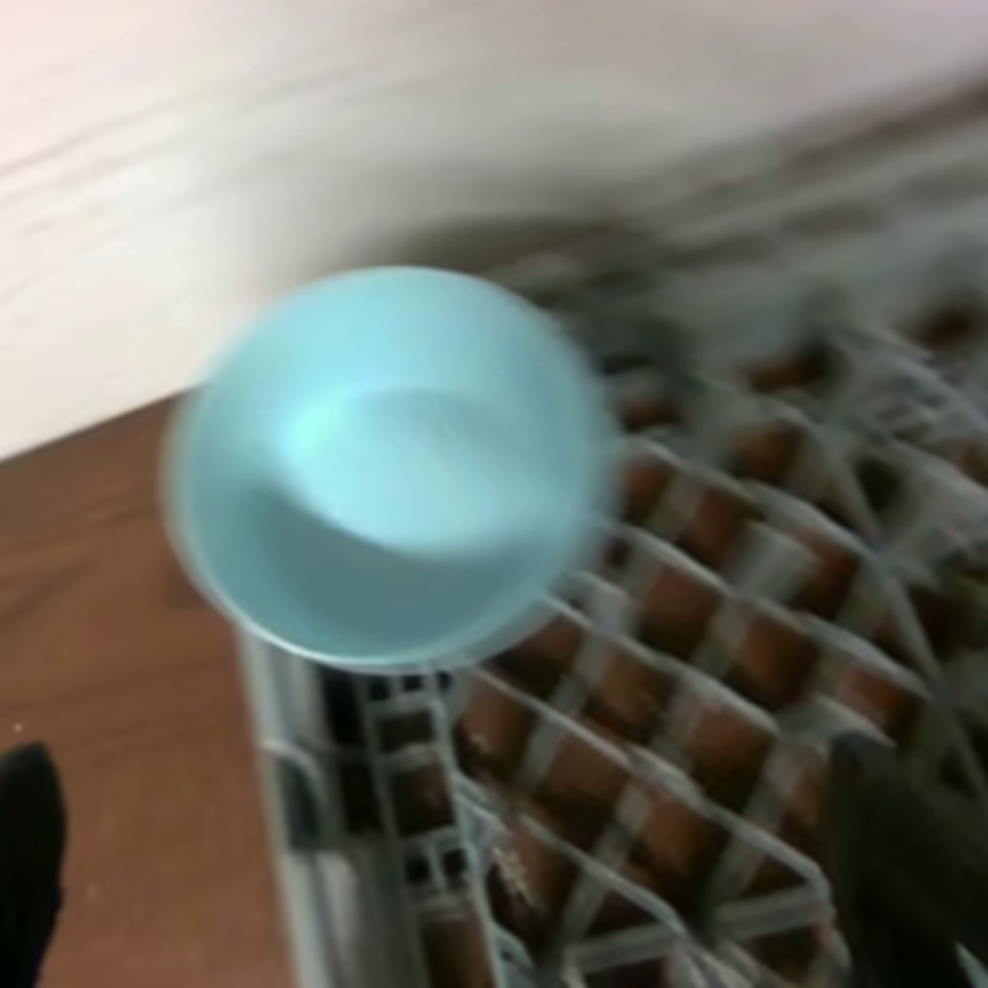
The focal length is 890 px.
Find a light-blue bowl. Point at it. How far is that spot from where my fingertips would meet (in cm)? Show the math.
Where the fingertips would meet: at (418, 817), depth ≈ 9.5 cm
Light-blue bowl: at (388, 484), depth ≈ 28.9 cm
Ahead = object depth - fingertip depth = 28.9 - 9.5 = 19.4 cm
Right of the fingertips ≈ -1.0 cm
Down from the fingertips ≈ -3.7 cm
Distance = √(ahead² + right² + down²) = √(19.4² + (-1.0)² + (-3.7)²) = 19.8 cm
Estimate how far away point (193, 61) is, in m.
0.27
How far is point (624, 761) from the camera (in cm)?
32.8
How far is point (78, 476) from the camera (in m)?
0.42
